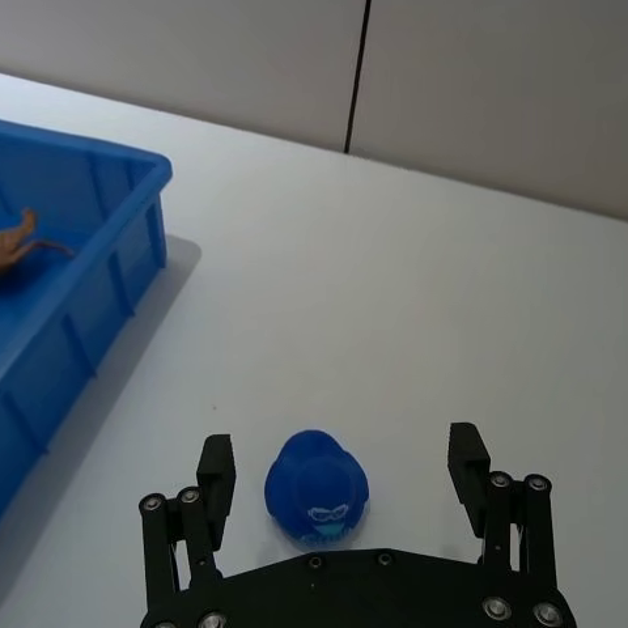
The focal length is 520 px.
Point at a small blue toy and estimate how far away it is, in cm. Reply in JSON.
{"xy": [317, 487], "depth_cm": 21.6}
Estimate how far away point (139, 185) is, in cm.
28.6
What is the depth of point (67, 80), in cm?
49.8
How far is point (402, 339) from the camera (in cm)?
32.5
